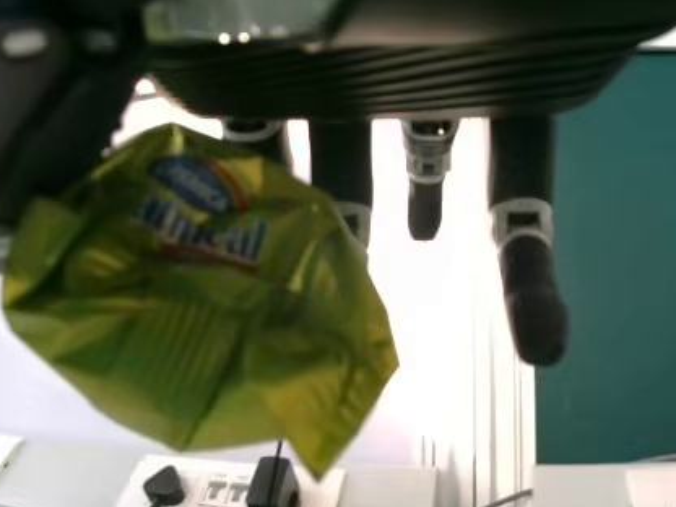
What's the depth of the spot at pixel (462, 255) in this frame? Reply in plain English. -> Estimated at 24.8 inches.
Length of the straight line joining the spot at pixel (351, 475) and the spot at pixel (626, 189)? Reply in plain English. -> roughly 16.0 inches
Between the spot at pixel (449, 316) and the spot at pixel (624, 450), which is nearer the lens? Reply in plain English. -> Going with the spot at pixel (624, 450).
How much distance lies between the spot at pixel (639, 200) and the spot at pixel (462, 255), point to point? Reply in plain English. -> Approximately 7.8 inches.
